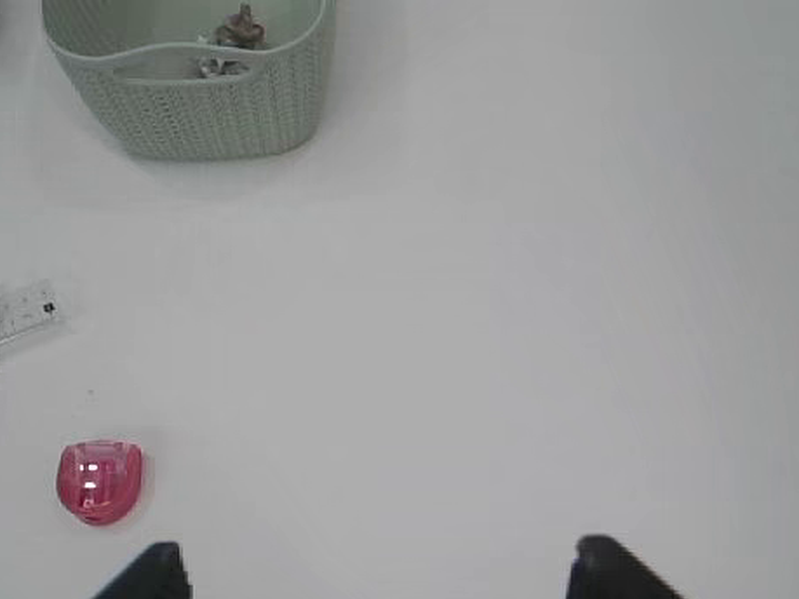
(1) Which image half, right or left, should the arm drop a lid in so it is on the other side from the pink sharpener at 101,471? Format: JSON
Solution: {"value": "right"}
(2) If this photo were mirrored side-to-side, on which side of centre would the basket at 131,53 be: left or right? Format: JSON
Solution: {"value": "right"}
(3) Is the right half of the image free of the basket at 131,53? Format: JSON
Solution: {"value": "yes"}
